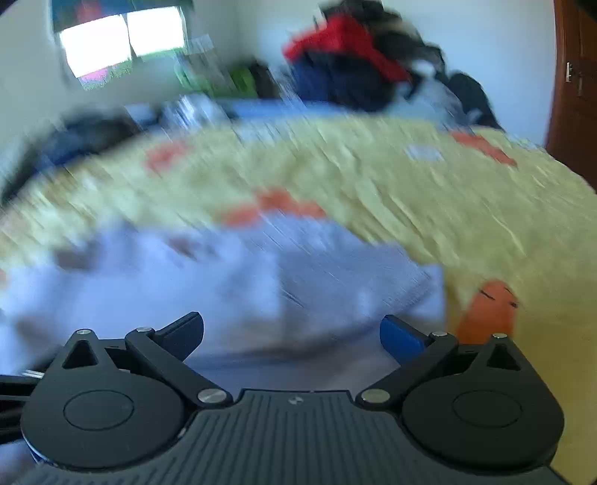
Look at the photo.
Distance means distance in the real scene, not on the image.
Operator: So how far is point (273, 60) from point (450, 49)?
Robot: Around 5 feet.
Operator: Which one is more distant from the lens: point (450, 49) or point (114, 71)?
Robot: Point (114, 71).
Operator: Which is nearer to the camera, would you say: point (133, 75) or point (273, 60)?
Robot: Point (133, 75).
